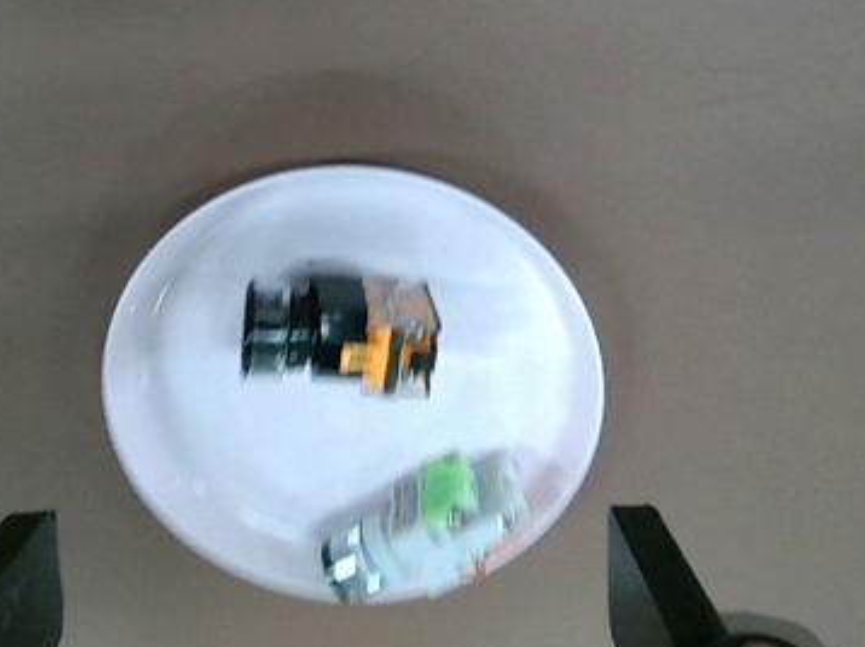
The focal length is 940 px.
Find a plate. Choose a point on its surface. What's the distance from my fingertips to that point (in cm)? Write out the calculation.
Where the fingertips would meet: pixel (332, 525), depth ≈ 16.4 cm
Plate: pixel (252, 469), depth ≈ 37.6 cm
Ahead = object depth - fingertip depth = 37.6 - 16.4 = 21.2 cm
Right of the fingertips ≈ -4.6 cm
Down from the fingertips ≈ 5.5 cm
Total distance = √(ahead² + right² + down²) = √(21.2² + (-4.6)² + 5.5²) = 22.4 cm
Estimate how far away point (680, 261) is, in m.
0.344
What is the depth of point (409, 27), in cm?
31.7
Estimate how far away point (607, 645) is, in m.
0.406
